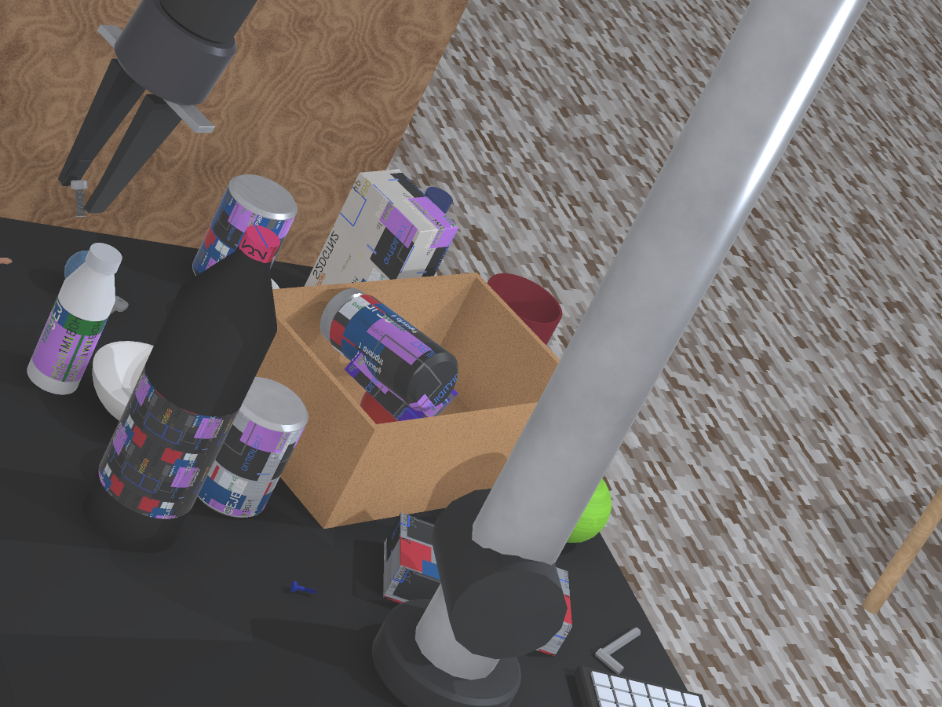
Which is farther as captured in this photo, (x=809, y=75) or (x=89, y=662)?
(x=89, y=662)

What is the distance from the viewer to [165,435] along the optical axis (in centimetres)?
214.7

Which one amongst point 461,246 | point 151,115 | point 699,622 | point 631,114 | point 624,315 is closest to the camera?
point 151,115

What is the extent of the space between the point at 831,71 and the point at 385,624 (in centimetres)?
381.2

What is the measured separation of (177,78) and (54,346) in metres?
0.559

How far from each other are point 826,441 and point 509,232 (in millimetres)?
662

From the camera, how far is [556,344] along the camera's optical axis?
4.273 meters

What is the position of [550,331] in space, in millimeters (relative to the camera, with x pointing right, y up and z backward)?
(81, 23, -2621)

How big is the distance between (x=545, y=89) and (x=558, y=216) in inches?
19.84

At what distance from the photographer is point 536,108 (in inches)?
196.36

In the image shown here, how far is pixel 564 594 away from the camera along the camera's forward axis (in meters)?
2.367

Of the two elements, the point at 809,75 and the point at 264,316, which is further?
the point at 264,316

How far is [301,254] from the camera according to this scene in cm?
307.6

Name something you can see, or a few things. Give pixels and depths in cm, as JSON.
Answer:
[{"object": "bolt", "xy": [79, 188], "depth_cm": 190.0}, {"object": "hex key", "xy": [614, 647], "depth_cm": 238.9}]

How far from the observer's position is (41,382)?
2340 mm

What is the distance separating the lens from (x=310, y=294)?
244.7cm

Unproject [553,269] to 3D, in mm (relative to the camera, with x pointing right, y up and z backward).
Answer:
(144, 147, -4484)

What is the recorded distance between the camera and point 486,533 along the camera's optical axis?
2.145m
